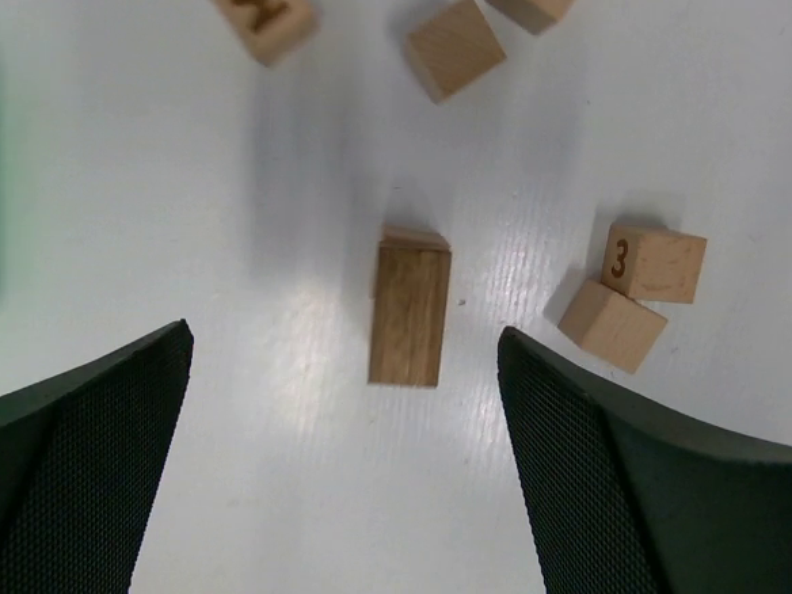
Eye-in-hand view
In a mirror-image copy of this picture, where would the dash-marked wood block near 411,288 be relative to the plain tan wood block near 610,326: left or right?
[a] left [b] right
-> b
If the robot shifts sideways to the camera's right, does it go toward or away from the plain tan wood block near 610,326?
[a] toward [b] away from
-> a
